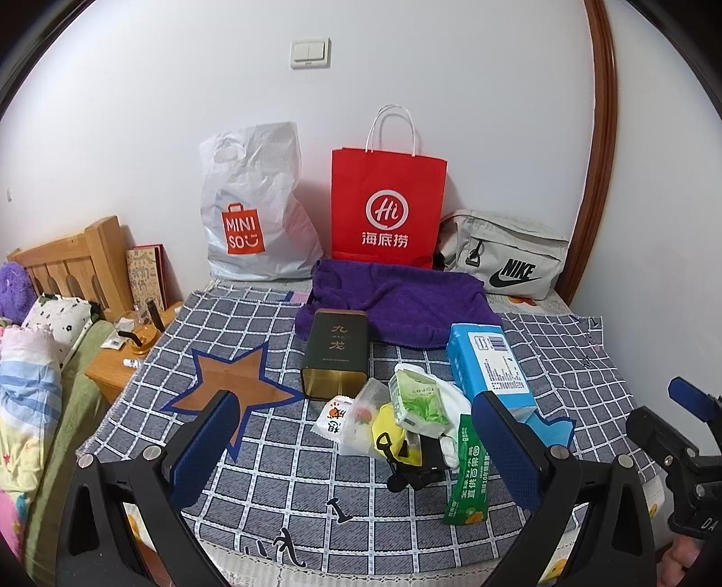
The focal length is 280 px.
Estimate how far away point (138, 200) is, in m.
0.607
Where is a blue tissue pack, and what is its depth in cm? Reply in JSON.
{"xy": [482, 359], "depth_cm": 34.4}
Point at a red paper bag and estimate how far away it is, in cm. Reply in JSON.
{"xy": [387, 198], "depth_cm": 51.9}
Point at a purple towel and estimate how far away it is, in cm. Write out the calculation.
Position in the image: (412, 306)
Edge pixels: (308, 298), (494, 313)
Size in pixels = sqrt((494 - 308)**2 + (313 - 298)**2) = 187 px
Actual size ~ 34.7 cm
Depth = focal length * actual size / size in pixels = 280 * 34.7 / 187 = 52.0 cm
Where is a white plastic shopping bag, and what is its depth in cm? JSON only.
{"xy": [261, 235], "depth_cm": 48.3}
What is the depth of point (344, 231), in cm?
56.9
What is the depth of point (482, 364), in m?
0.336
